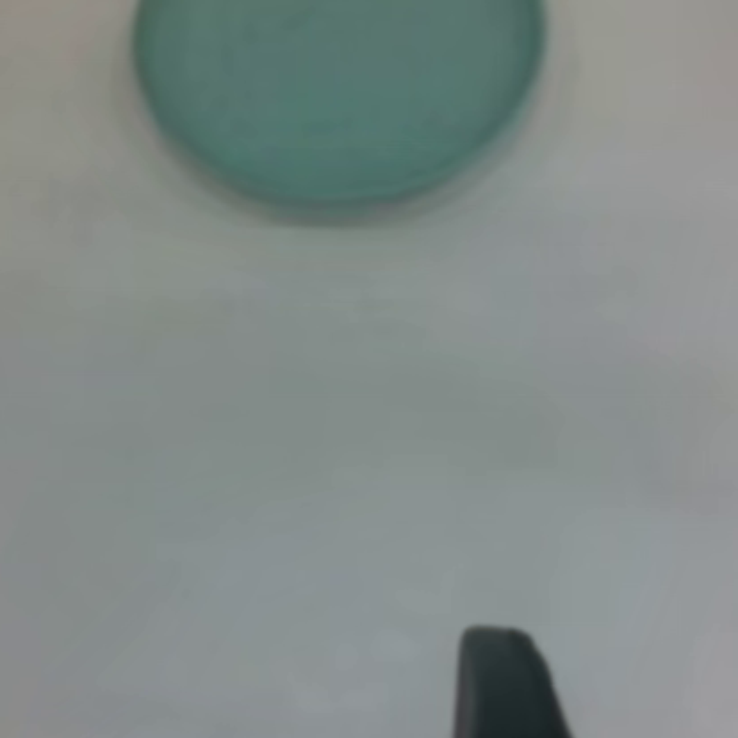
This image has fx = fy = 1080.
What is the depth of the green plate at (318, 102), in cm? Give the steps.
Real size ≈ 18.6 cm
Edges: (148, 101), (523, 101)
Apparent size = 523 - 148 = 375 px
Depth = focal length × real size / apparent size = 1080 × 18.6 / 375 = 53.6 cm
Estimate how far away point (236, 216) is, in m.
0.54
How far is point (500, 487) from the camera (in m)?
0.47
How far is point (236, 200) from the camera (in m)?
0.54
